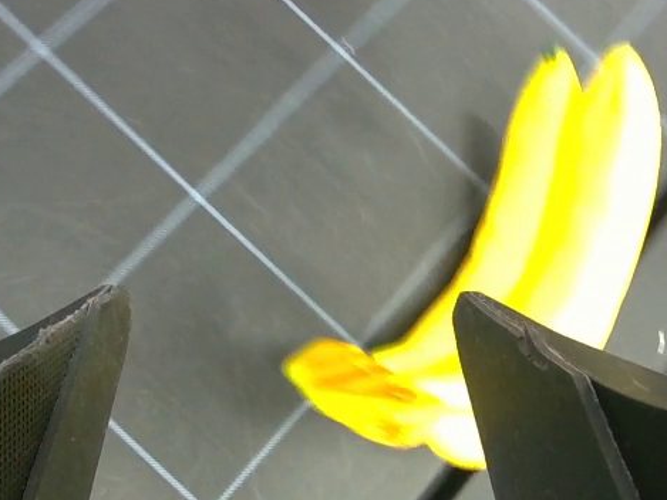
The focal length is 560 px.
From the viewpoint of this shot, is the spot at (484, 33) under 20 centimetres away?
A) Yes B) No
-> B) No
From the viewpoint of this shot, is the spot at (296, 492) under 20 centimetres away?
A) Yes B) No
-> B) No
From the viewpoint of this shot, is the spot at (221, 398) under 20 centimetres away?
A) No B) Yes
-> A) No
From the viewpoint of this shot, is the spot at (485, 418) under 30 centimetres away?
A) No B) Yes
-> B) Yes
